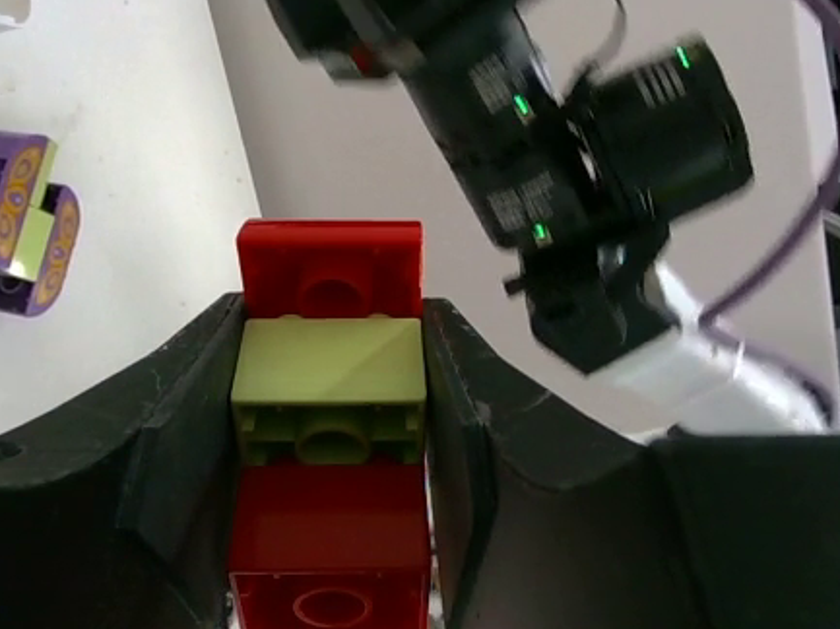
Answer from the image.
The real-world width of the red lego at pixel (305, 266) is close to 0.7in.
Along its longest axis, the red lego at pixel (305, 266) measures 1.3in.
